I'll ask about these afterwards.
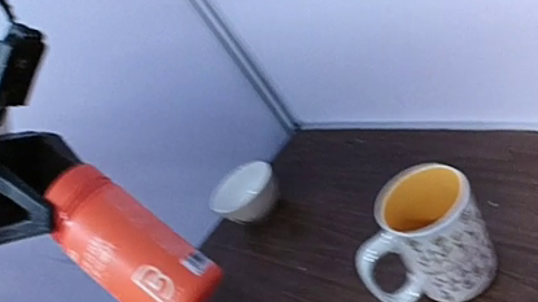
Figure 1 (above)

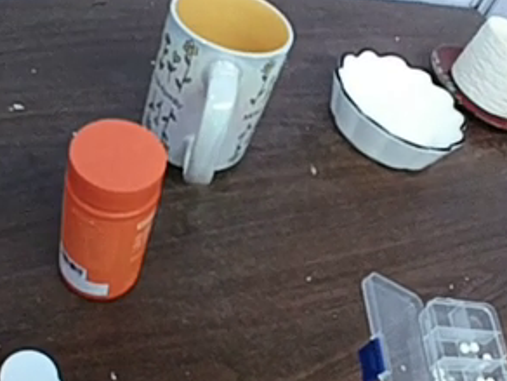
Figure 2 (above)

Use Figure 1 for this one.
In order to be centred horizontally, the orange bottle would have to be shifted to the right.
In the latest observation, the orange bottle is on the left.
